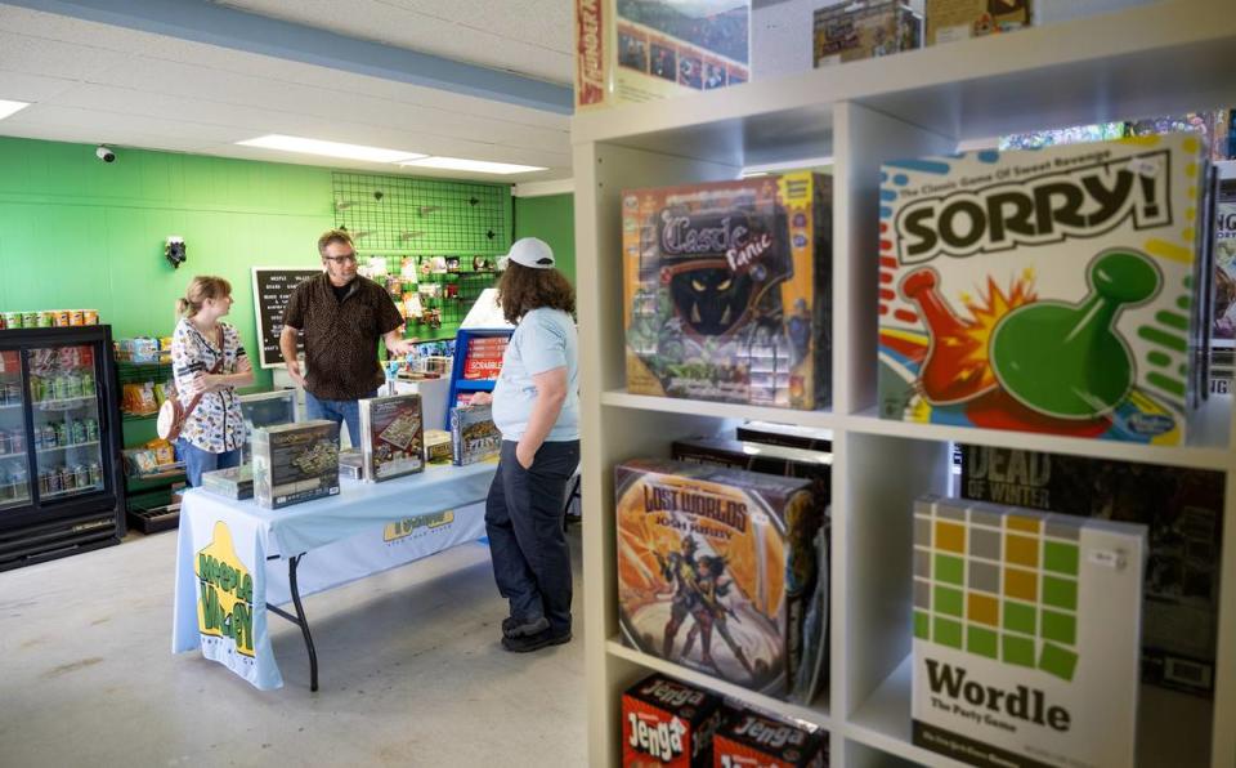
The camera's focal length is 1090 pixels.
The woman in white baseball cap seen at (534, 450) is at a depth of 389 cm.
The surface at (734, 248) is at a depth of 217 cm.
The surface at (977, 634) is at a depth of 202 cm.
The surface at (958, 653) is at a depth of 204 cm.
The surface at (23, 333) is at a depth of 544 cm.
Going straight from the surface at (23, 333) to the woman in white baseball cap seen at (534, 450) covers 313 cm.
